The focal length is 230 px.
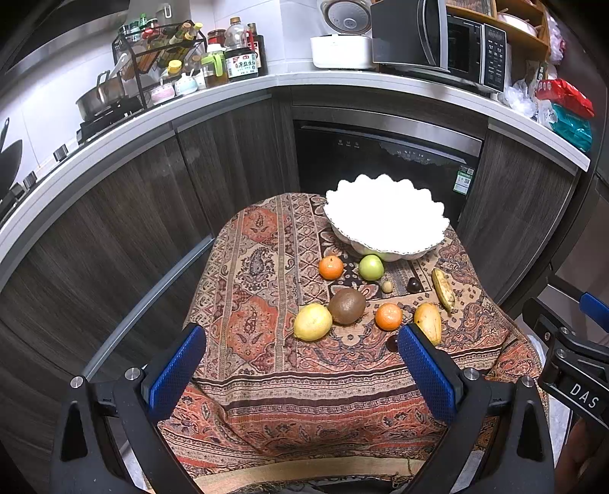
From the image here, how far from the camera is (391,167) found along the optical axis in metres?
0.63

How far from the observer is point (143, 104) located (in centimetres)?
53.3

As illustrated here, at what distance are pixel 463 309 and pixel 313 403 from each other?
0.32 meters

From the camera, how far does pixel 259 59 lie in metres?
0.63

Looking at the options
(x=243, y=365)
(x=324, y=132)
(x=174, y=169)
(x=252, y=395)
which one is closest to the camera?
(x=252, y=395)

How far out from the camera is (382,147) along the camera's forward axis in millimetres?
603

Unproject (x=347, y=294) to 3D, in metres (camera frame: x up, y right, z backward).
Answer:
(-0.058, 0.074, -0.367)

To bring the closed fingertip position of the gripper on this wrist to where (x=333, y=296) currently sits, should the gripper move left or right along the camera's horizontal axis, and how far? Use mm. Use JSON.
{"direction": "right", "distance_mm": 53}

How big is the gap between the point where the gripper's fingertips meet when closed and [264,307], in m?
0.29

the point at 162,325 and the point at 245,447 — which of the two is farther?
the point at 162,325

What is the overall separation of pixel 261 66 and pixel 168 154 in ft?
1.85

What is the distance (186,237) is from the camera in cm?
58.1

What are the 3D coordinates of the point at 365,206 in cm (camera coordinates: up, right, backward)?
(13.3, 16.3, -57.2)

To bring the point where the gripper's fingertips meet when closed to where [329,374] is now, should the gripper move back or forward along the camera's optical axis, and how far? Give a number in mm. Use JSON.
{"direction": "forward", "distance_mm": 188}

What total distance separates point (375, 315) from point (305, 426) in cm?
21.7

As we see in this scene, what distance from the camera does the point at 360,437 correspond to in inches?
9.92

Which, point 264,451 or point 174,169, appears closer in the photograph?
point 264,451

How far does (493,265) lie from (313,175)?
0.74 m

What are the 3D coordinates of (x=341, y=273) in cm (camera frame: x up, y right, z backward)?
(-3.0, 8.0, -45.6)

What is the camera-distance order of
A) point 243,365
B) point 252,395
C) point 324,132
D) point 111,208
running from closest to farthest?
point 252,395 → point 243,365 → point 111,208 → point 324,132

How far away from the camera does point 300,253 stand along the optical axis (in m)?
0.50

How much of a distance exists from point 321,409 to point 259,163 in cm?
70.2

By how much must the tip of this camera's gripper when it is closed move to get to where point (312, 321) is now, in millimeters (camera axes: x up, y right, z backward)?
(-59, 17, -206)

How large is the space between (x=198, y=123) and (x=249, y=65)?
12.45 inches

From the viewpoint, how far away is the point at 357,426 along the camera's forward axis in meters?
0.26

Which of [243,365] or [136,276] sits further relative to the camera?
[136,276]

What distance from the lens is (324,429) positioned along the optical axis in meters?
0.26
